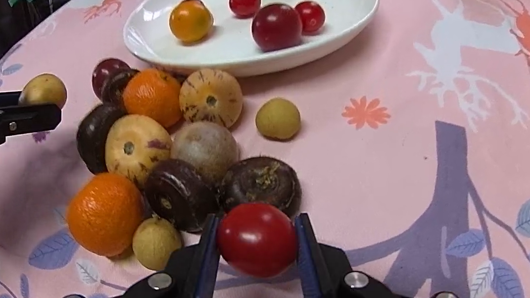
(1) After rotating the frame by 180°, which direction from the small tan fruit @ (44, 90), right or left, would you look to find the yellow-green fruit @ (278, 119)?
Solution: left
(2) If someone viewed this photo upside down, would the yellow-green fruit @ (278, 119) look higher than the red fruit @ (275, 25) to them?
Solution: yes
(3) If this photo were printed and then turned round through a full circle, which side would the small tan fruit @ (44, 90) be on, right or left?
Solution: left
